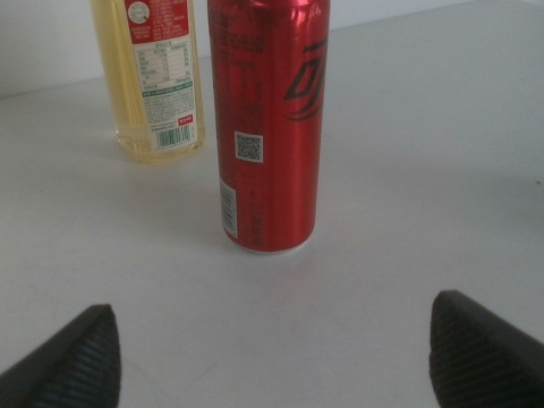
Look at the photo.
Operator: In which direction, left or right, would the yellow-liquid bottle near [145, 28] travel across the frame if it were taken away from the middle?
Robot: left
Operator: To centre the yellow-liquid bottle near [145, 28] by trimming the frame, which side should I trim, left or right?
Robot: right
